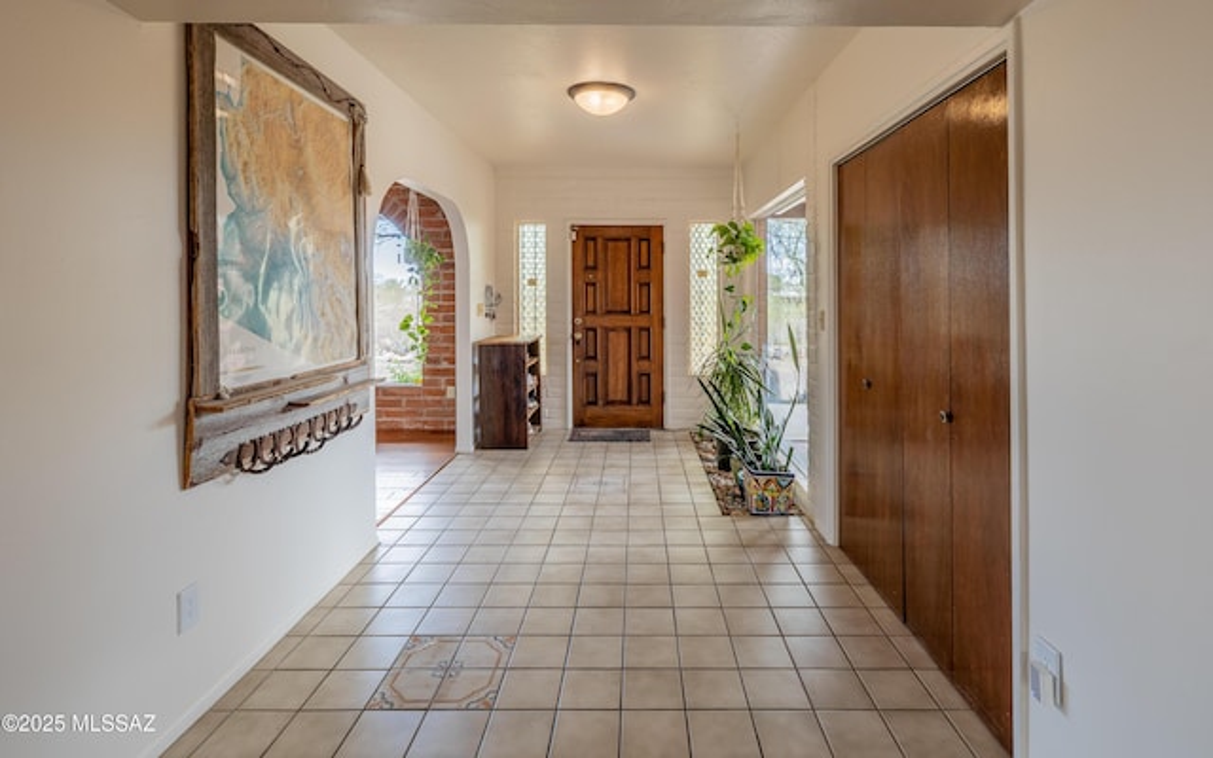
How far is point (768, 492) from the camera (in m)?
4.25
